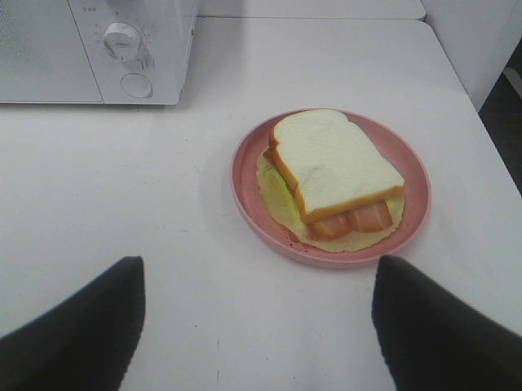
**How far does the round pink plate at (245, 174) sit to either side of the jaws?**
Left 1.0 centimeters

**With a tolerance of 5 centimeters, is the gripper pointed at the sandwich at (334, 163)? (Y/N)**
N

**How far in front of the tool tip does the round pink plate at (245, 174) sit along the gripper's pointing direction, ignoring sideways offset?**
32.5 centimeters

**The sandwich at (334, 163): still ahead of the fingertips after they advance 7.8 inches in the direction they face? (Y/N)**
Y

